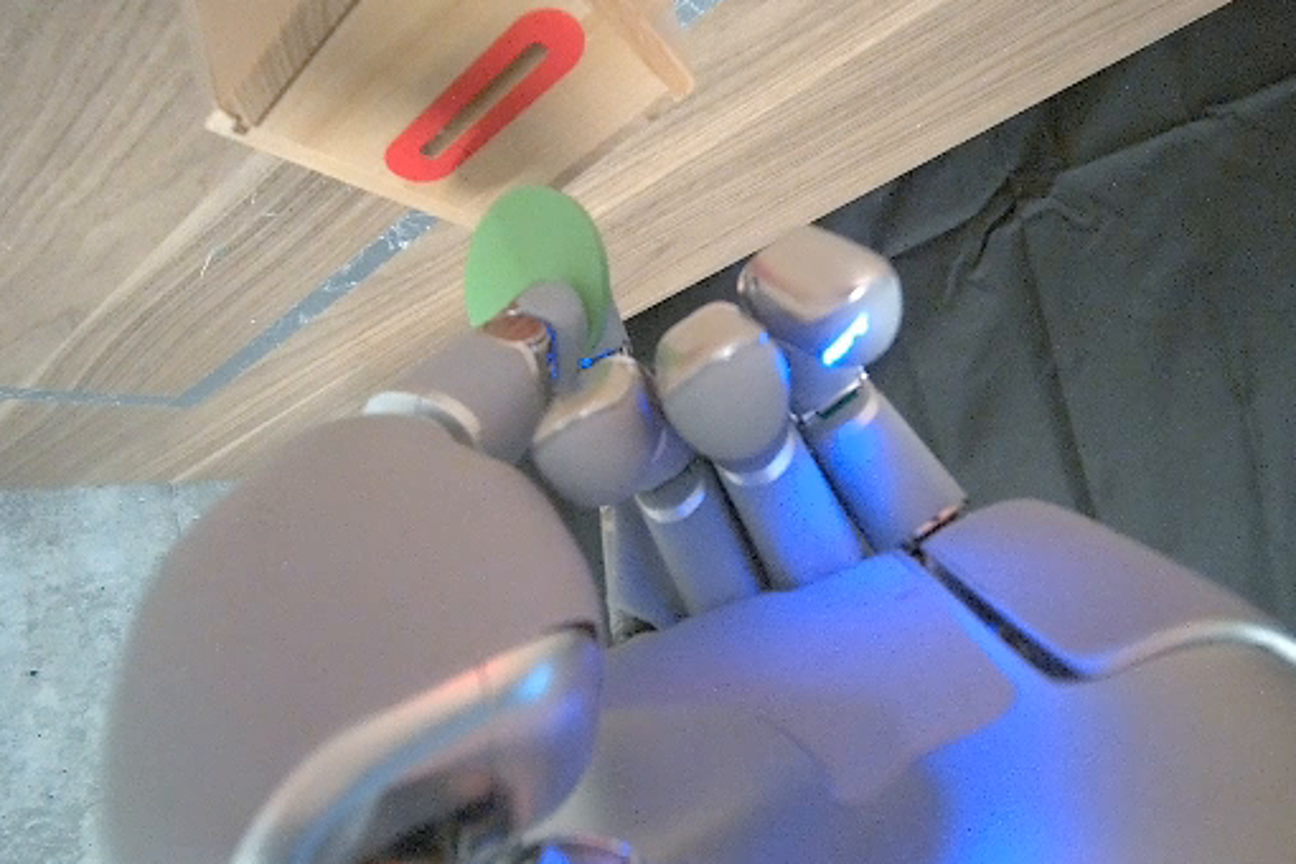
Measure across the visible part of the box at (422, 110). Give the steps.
True size ≈ 10.7 cm
Edges: (214, 110), (651, 110)
Size in the image = 651 - 214 = 437 px
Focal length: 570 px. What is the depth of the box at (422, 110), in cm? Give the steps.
Depth = focal length × true size / size in the image = 570 × 10.7 / 437 = 14.0 cm
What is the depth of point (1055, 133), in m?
0.431
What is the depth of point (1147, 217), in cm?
41.5
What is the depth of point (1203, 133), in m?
0.401
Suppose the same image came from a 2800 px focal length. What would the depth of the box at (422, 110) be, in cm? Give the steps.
Depth = focal length × true size / size in the image = 2800 × 10.7 / 437 = 68.6 cm
